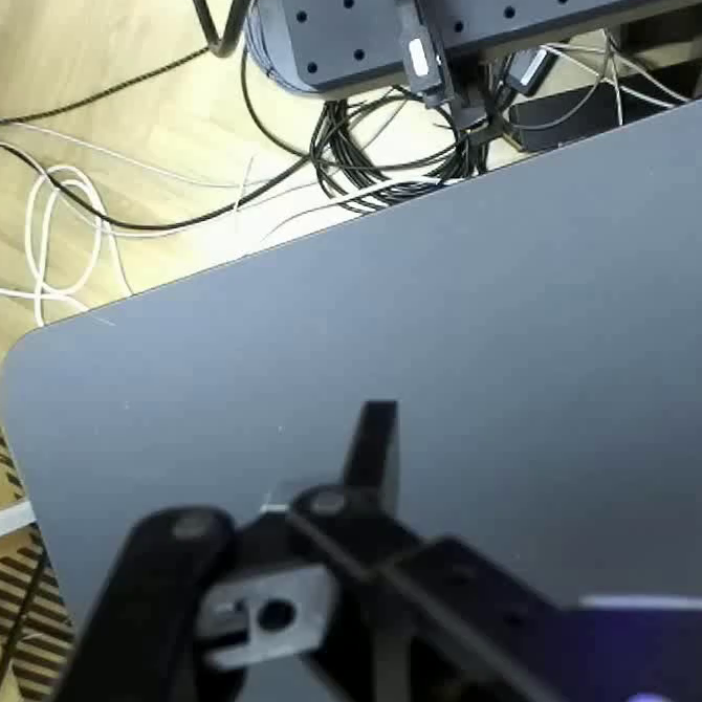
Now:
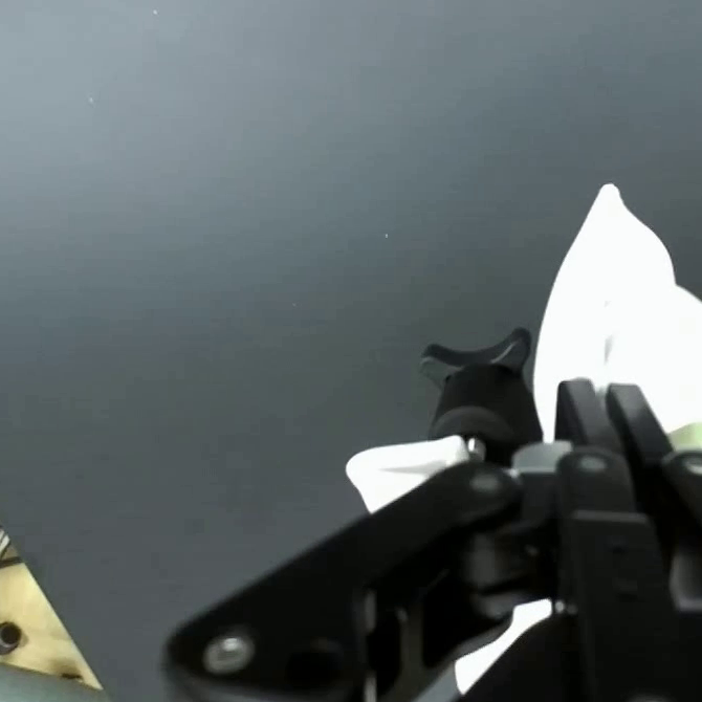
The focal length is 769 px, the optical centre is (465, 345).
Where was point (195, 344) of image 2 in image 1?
hidden
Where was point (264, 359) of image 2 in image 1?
hidden
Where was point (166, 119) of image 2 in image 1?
[339, 444]
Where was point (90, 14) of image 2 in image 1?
[290, 361]
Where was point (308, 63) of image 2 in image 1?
[463, 408]
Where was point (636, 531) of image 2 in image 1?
on the gripper
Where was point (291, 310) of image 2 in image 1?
hidden
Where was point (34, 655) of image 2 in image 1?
out of view
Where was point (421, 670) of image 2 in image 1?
on the gripper
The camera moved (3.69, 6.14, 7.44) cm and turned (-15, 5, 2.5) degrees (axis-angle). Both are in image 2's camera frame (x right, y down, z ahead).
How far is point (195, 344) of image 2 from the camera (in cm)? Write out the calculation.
In image 1: hidden, so can't triangulate
Depth ~ 47.5 cm
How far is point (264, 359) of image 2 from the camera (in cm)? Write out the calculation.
In image 1: hidden, so can't triangulate
Depth ~ 47.3 cm
